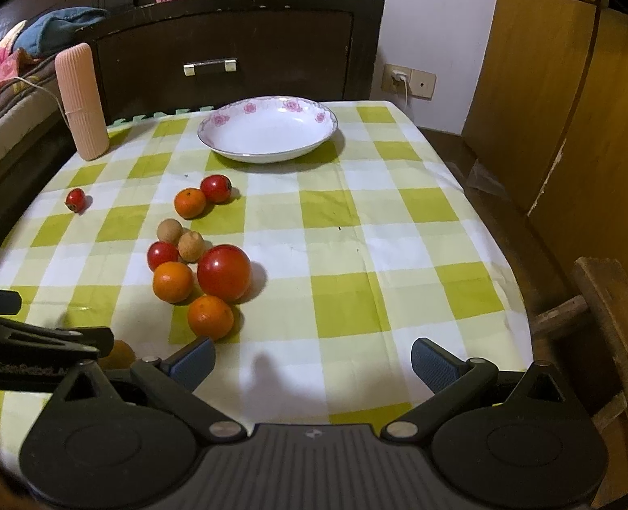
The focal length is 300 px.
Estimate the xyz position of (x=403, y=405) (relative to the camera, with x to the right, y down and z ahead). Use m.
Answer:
(0.060, 0.100, 0.177)

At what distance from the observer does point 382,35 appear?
27.31 inches

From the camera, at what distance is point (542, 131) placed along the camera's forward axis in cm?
52.3

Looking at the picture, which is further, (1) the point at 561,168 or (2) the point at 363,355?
(1) the point at 561,168

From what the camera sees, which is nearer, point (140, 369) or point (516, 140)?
point (140, 369)

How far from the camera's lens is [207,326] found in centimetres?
18.9

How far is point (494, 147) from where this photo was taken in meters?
0.736

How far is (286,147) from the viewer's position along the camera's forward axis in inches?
14.49

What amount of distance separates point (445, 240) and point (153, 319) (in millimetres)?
273

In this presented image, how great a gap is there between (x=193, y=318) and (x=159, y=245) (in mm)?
78

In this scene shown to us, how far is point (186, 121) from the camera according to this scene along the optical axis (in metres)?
0.434

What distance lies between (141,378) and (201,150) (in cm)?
36.8

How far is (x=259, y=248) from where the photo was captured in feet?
0.871

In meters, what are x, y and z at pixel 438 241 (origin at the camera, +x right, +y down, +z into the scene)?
(0.121, -0.014, 0.278)

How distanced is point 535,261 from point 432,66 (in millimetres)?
646

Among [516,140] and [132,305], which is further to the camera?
[516,140]

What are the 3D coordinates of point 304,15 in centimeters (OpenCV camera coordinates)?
(-1.4, -37.8, 36.3)

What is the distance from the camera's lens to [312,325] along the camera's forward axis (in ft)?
0.711

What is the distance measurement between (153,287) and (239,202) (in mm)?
132

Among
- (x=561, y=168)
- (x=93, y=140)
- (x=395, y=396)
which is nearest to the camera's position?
(x=395, y=396)

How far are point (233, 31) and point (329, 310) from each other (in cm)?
45.2

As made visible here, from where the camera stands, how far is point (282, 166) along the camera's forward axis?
351 mm

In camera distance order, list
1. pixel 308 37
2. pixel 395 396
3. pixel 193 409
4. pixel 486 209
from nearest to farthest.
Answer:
pixel 193 409 → pixel 395 396 → pixel 308 37 → pixel 486 209
